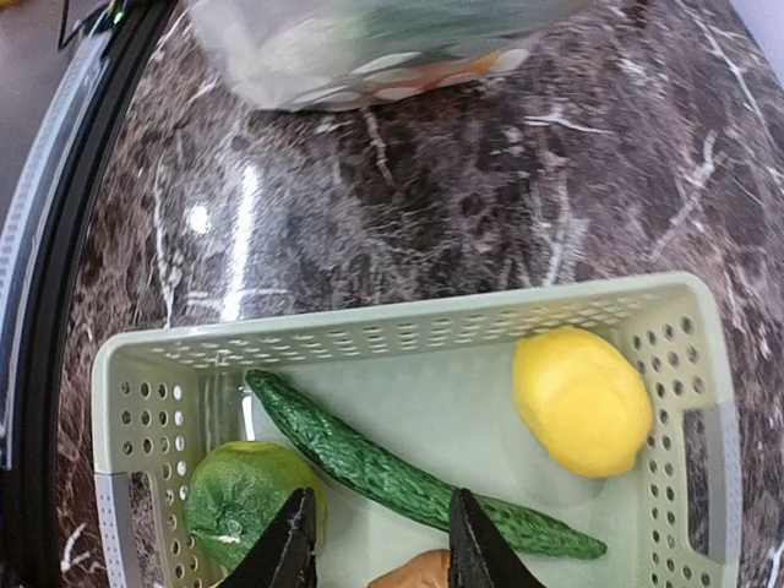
If the left half of the photo were blacked out, could you still see the lemon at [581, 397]?

Yes.

Suppose each object is pasted where the other one was. Is the lemon now to the left or right of the cucumber?

Left.

To centre the basket at [169, 397] in the shot, which way should the camera pan, left or right?

Left.

